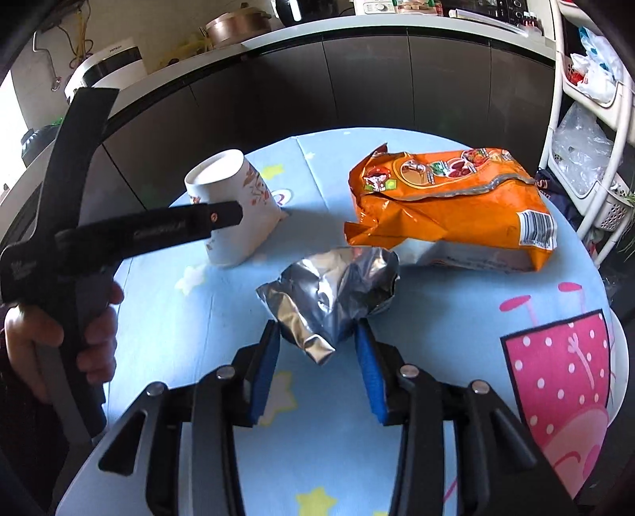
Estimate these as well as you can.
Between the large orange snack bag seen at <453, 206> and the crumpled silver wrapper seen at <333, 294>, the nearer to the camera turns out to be the crumpled silver wrapper.
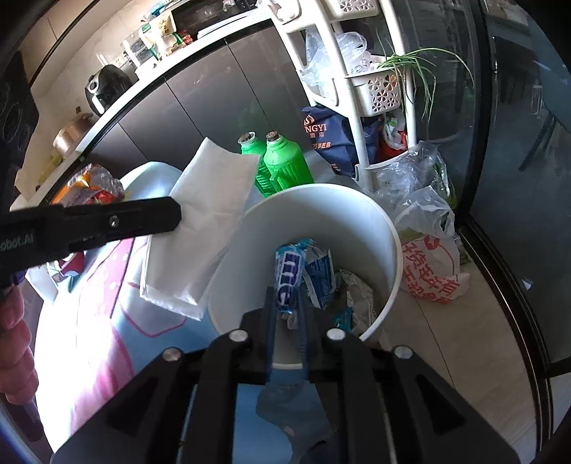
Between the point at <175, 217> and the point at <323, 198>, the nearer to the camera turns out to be the point at <175, 217>.
